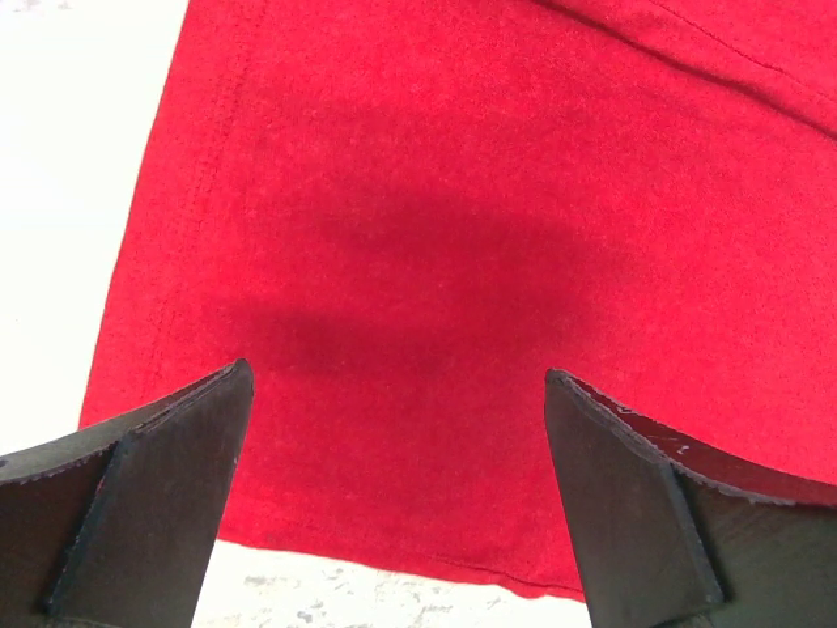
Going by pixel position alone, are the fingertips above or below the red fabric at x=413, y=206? below
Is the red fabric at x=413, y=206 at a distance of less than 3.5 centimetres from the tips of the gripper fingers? no
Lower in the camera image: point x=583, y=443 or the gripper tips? point x=583, y=443
